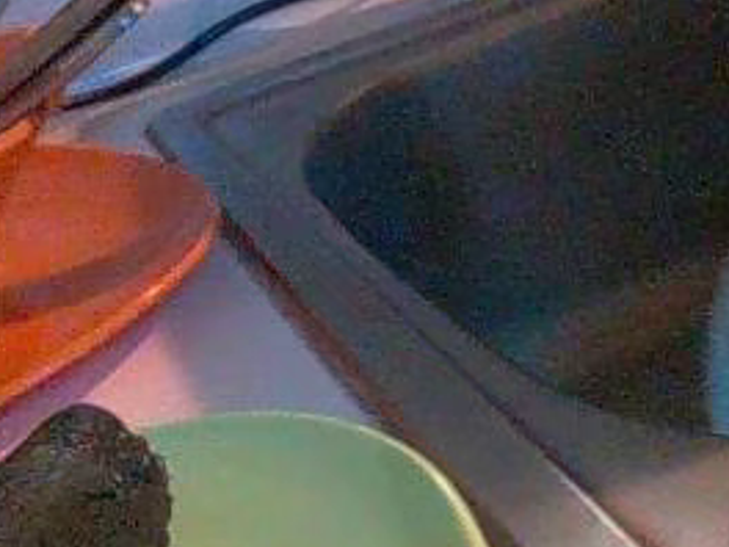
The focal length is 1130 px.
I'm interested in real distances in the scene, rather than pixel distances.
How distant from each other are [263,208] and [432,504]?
201 mm

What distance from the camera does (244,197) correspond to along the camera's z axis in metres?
0.39

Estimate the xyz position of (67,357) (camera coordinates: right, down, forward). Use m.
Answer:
(-0.078, 0.023, 0.295)

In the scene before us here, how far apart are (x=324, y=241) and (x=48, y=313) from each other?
8.6cm

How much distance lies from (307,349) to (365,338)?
0.64 inches

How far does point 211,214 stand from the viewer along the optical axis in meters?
0.35

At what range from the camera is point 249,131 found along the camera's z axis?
450mm

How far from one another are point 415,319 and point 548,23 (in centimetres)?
25.5

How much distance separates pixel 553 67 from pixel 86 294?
0.26 m

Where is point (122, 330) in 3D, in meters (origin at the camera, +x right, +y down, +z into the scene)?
(-0.065, 0.016, 0.303)

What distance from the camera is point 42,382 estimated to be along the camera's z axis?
31.0 centimetres

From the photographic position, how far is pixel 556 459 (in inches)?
8.83

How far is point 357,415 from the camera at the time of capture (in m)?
0.26

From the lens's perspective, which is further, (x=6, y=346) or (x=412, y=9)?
(x=412, y=9)

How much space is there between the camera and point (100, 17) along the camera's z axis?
0.34m

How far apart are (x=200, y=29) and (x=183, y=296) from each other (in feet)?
0.78

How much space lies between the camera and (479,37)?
49.8cm

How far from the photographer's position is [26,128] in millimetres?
310

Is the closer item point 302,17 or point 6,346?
point 6,346

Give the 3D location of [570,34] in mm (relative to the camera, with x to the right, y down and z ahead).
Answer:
(93, -106, 509)
